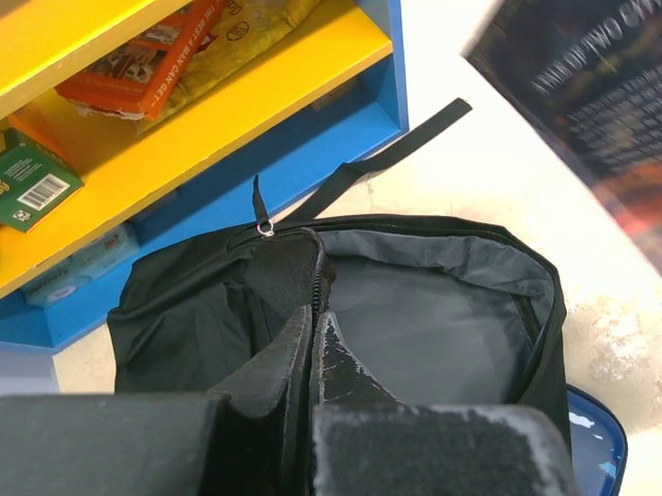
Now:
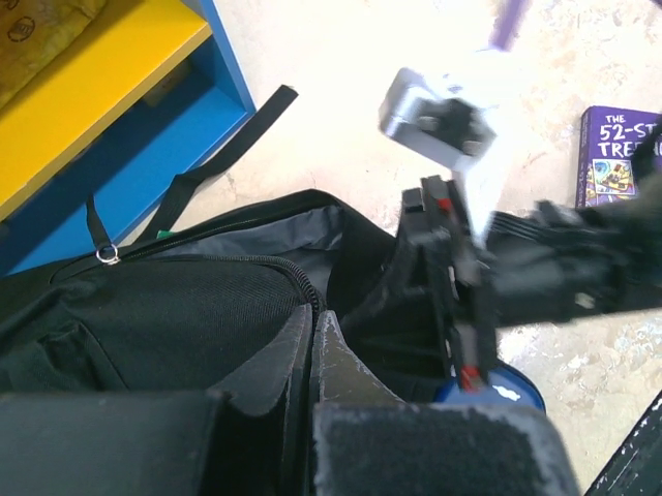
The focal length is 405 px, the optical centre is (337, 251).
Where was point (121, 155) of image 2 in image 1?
[279, 149]
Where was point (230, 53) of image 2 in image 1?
[402, 72]
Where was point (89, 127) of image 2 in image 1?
[268, 118]
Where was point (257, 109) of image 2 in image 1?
[410, 128]
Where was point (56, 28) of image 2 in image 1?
[264, 33]
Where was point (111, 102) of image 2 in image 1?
[291, 100]
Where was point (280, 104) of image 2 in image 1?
[434, 128]
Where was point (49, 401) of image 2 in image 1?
on the gripper
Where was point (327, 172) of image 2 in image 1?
[466, 201]
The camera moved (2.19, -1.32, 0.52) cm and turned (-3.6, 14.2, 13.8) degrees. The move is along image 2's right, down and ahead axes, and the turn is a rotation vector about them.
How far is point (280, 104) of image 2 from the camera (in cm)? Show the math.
Same point in image 1: (434, 128)
Lens distortion: small
With the camera's turn undone = (434, 128) rotated by (3.6, -14.2, -13.8) degrees = (299, 95)
Parallax in x = 299 − 280 = 19 px
Pixels from centre = 299 − 337 = -38 px
Depth = (focal length × move right − pixels from centre × move ahead) / parallax = (405 × 2.19 − (-38) × 0.52) / 19 = (886.95 − (-19.76)) / 19 = 906.71 / 19 = 47.7 cm
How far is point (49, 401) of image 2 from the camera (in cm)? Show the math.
Same point in image 1: it moves with the camera, so can't triangulate
Depth ≈ 3.3 cm
